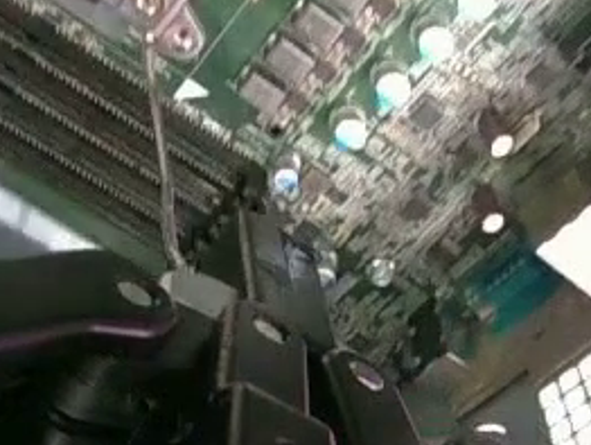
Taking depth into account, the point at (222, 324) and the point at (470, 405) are 0.145 metres apart.
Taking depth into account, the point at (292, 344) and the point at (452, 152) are 0.127 metres apart.
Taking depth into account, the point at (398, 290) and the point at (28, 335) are 0.179 metres apart.
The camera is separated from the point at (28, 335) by 0.092 metres.
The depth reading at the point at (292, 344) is 0.120 metres.
